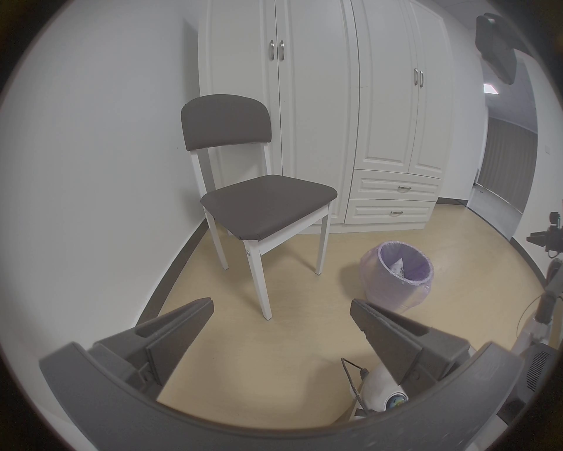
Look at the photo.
The picture puts the surface at column 321, row 87 at a depth of fifty-five centimetres.
The scene depth at the surface at column 330, row 188 is fifty-two centimetres.
The nearer to the camera, of the surface at column 184, row 252 and the surface at column 218, row 124, is the surface at column 218, row 124.
The surface at column 305, row 339 lies at roughly forty-seven centimetres from the camera.
The depth of the surface at column 158, row 225 is sixty-two centimetres.
Taking depth into account, the surface at column 346, row 101 and the surface at column 305, row 339 are one hundred six centimetres apart.
